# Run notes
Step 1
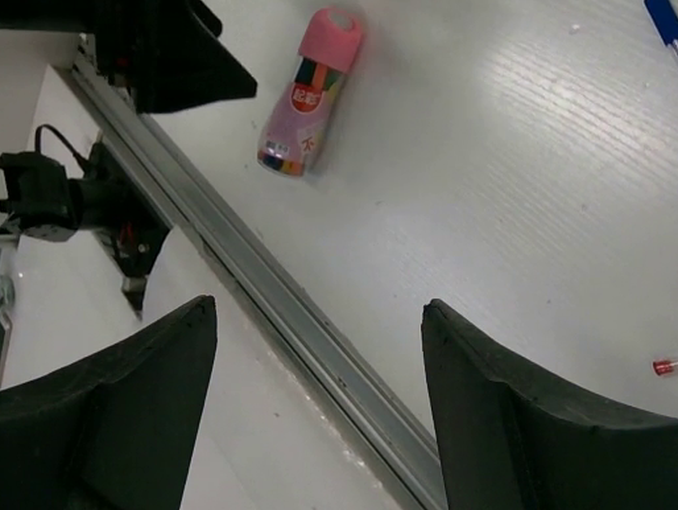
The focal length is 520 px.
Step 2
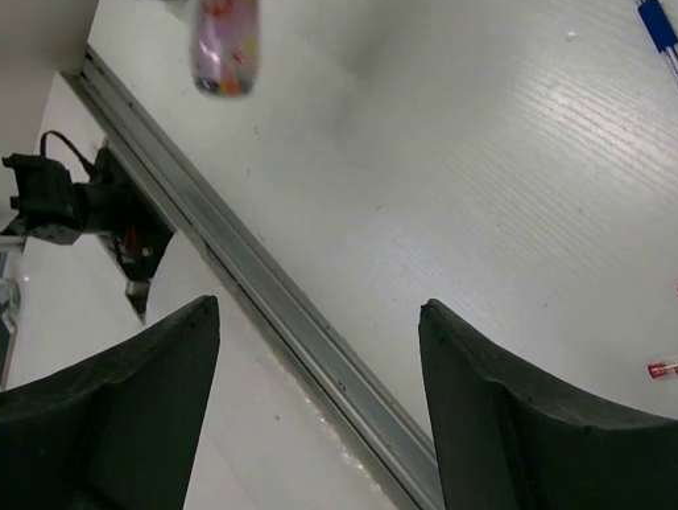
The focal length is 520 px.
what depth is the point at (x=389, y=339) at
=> around 0.407 meters
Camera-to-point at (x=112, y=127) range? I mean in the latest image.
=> around 0.686 meters
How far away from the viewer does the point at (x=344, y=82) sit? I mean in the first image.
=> around 0.419 meters
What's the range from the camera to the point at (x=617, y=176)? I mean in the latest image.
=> around 0.299 meters
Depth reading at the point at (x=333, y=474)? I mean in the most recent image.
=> around 0.443 meters
